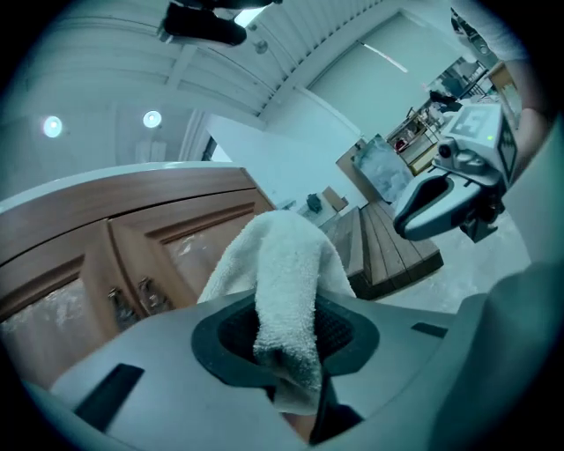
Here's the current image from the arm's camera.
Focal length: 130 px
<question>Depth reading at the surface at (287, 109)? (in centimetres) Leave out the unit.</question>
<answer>232</answer>
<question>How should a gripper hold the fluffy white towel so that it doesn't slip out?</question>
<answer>Pinch a thick fold firmly.</answer>
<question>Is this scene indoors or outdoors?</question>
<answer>It is indoors, in a room with lights and a ribbed ceiling overhead.</answer>
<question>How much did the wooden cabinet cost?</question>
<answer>The photo can't tell us what the cabinet cost.</answer>
